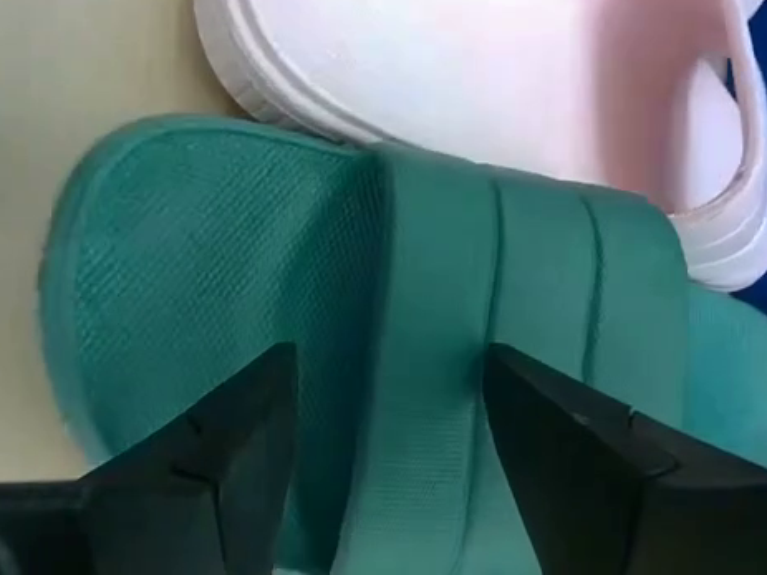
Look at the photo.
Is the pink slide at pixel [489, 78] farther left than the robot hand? No.
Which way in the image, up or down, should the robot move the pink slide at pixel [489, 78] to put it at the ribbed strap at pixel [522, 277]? Down.
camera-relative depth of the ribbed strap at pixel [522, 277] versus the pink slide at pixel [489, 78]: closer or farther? Closer.
